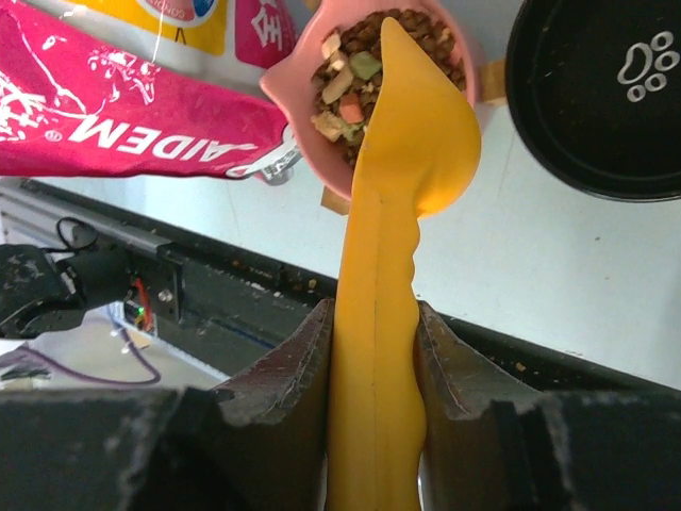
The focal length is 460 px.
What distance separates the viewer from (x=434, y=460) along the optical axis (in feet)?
0.295

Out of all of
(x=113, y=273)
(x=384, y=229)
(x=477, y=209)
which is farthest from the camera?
(x=113, y=273)

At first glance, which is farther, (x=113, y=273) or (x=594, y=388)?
(x=113, y=273)

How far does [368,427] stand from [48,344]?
74.7cm

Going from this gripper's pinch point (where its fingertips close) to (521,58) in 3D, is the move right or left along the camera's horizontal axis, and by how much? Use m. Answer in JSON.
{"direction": "right", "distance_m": 0.082}

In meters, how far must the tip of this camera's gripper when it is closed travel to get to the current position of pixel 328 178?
0.172

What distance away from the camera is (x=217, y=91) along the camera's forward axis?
27.3cm

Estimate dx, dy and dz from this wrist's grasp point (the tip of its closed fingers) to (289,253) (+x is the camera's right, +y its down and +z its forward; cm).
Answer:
(-5.6, -1.9, 26.5)

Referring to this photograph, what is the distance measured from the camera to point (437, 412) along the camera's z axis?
0.084 meters

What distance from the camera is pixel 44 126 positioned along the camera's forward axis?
0.830 ft

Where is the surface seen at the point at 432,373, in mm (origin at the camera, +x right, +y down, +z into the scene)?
(18, 23, 90)

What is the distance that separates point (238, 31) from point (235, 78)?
27mm

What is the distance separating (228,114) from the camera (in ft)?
0.944

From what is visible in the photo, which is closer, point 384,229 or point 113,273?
point 384,229

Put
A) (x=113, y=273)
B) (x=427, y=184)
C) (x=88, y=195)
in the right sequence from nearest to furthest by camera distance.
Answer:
(x=427, y=184), (x=113, y=273), (x=88, y=195)

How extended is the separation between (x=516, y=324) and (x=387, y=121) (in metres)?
0.208

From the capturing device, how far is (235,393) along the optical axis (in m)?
0.076

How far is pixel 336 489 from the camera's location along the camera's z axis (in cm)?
9.4

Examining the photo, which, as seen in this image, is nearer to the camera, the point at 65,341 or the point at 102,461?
the point at 102,461

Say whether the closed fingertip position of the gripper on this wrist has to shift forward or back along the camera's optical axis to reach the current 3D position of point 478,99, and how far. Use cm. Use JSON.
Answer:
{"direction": "forward", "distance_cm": 9.4}

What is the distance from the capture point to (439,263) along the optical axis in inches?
13.04

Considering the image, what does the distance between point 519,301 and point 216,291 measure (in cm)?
30.4

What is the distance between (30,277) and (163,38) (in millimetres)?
314

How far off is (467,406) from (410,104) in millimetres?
121

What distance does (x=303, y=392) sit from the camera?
0.080 meters

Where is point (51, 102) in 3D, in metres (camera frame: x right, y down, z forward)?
(-0.147, -0.078, 0.245)

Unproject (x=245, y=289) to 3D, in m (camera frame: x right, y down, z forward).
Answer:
(-0.091, 0.033, 0.454)
